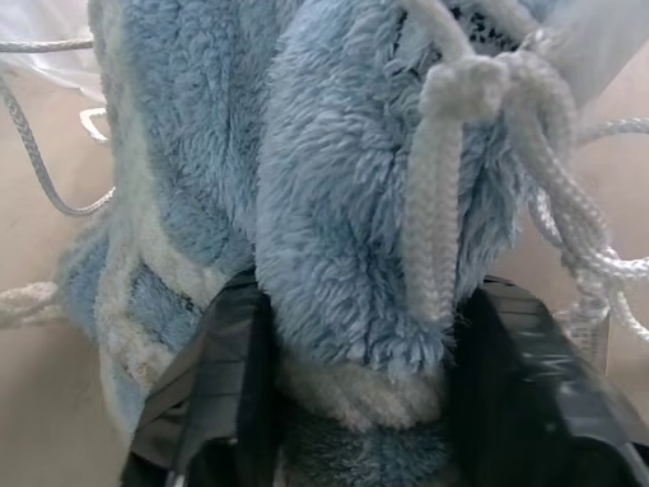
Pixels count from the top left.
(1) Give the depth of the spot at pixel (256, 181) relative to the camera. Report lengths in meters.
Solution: 0.083 m
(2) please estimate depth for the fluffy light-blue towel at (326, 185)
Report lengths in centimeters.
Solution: 6.5 cm
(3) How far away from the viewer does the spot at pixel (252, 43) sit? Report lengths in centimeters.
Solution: 8.4 cm
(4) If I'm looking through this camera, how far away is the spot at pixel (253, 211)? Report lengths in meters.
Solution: 0.084 m
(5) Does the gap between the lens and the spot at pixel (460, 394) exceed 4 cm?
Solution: yes
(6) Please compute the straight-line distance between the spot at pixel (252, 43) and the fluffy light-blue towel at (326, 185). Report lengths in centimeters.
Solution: 3.4 cm
